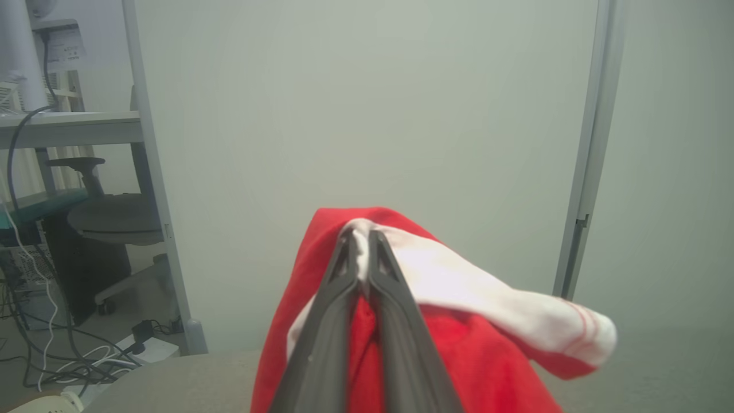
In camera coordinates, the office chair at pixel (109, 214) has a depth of 981 mm.
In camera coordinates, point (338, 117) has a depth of 601 mm.
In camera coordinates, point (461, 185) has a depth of 652 mm.
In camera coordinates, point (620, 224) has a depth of 693 mm.
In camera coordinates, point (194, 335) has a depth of 728 mm.
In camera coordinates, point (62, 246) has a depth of 991 mm.
